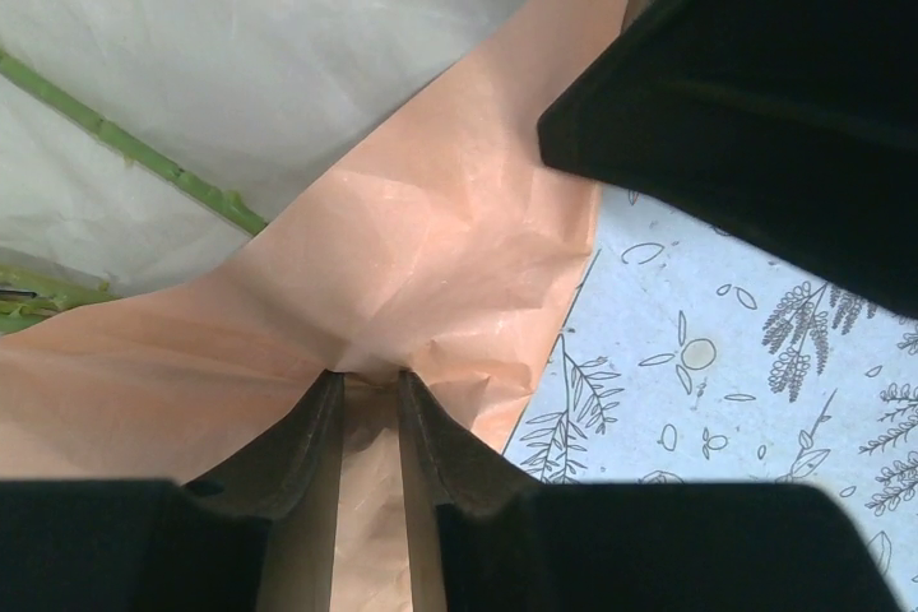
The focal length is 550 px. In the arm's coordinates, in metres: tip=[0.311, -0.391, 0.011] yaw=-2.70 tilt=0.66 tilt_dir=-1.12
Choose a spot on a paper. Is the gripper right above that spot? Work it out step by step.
Paper: pixel (413, 267)
Going straight down, the gripper lands at: (373, 380)
Gap right in the image ≈ 0.010 m
Gap up in the image ≈ 0.033 m
Image right, in the arm's axes = (cos(yaw), sin(yaw)) = (cos(-2.70), sin(-2.70)) = (-0.904, -0.427)
Image up, in the arm's axes = (-sin(yaw), cos(yaw)) = (0.427, -0.904)
Move = gap right * image right + gap up * image up = 0.010 * (-0.904, -0.427) + 0.033 * (0.427, -0.904) = (0.005, -0.034) m
New position = tip + move = (0.311, -0.391) + (0.005, -0.034) = (0.316, -0.425) m
Distance to move = sqrt(0.005^2 + (-0.034)^2) = 0.034 m
Lined up (within 0.02 m)? 0.034 >= 0.02, so no
